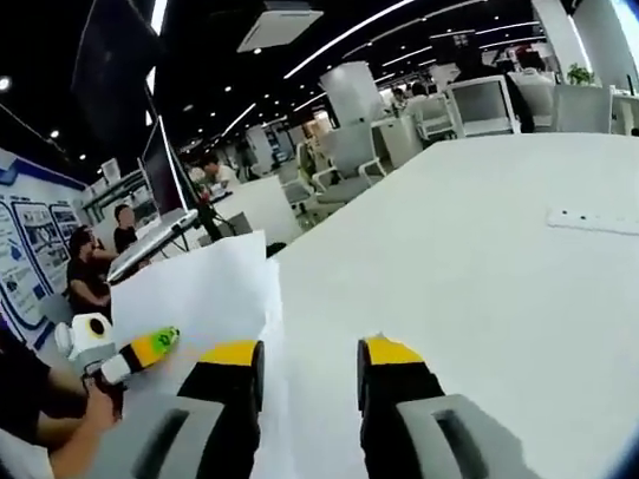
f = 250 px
Need depth of the spot at x=300, y=363 from the camera.
(A) 24 cm
(B) 13 cm
-> (A) 24 cm
Need the closer of the spot at x=463, y=262 and the spot at x=288, y=256 to the camera.
(A) the spot at x=288, y=256
(B) the spot at x=463, y=262
-> (B) the spot at x=463, y=262
Say how far the spot at x=447, y=257 is from the spot at x=328, y=380.
(A) 13 cm
(B) 22 cm
-> (B) 22 cm
How far from the camera would you say the spot at x=300, y=358 is?
(A) 25 cm
(B) 15 cm
-> (A) 25 cm
depth check: the spot at x=502, y=233 vs the spot at x=328, y=380, which is farther
(A) the spot at x=502, y=233
(B) the spot at x=328, y=380
-> (A) the spot at x=502, y=233
